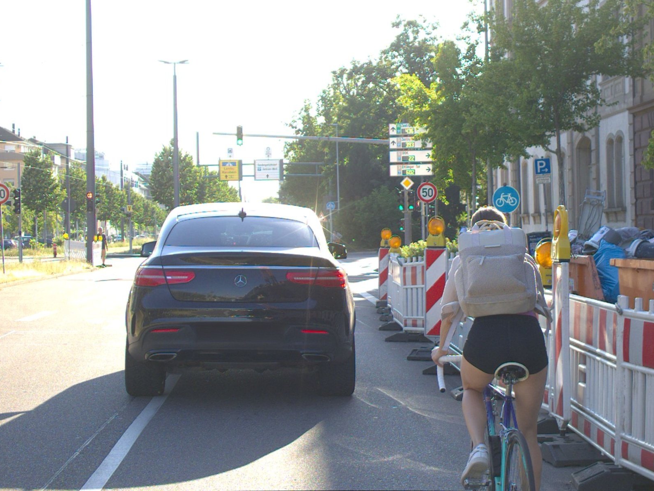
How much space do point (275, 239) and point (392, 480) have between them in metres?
3.50

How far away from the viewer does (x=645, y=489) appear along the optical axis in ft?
26.1

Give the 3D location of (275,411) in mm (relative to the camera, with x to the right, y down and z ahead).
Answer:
(-422, 1361, 11560)

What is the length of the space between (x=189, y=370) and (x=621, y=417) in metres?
4.80

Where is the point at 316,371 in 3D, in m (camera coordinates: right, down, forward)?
(-0.09, 1.09, 12.21)

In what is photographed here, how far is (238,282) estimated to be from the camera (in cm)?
1127

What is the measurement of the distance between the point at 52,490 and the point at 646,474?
3365mm

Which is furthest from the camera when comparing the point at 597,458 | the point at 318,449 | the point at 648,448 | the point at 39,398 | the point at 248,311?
the point at 39,398

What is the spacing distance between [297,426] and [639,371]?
3.43 m

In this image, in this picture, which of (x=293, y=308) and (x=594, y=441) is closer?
(x=594, y=441)

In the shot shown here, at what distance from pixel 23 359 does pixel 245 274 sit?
548 cm

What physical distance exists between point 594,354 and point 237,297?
3.27 m

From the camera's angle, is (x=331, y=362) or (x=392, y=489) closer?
(x=392, y=489)

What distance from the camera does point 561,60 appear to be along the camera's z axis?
2762 centimetres

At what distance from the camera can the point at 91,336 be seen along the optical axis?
19.4m

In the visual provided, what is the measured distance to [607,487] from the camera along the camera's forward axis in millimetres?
7998

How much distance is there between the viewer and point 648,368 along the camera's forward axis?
7.80 m

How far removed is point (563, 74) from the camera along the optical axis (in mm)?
28173

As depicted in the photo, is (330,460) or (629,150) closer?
(330,460)

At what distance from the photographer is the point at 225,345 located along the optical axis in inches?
444

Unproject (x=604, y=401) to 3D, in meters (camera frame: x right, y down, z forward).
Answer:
(1.77, 0.98, 8.89)

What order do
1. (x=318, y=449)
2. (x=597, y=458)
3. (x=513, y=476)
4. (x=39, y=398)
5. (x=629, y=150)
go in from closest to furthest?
(x=513, y=476), (x=597, y=458), (x=318, y=449), (x=39, y=398), (x=629, y=150)

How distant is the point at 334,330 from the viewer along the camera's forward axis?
11.3 meters
